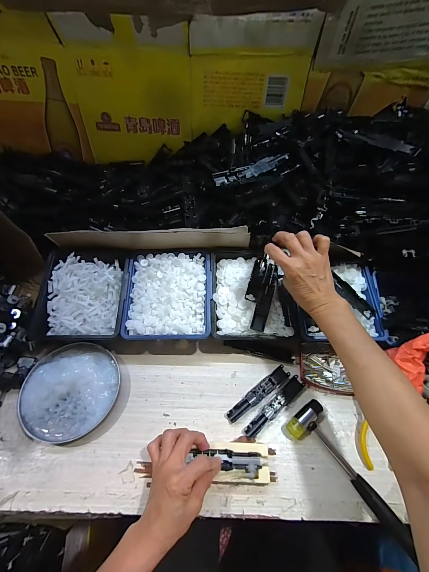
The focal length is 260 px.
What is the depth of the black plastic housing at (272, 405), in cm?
40.8
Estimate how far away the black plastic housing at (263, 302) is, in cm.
43.5
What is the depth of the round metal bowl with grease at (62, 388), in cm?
40.5
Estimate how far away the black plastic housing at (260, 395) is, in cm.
41.8
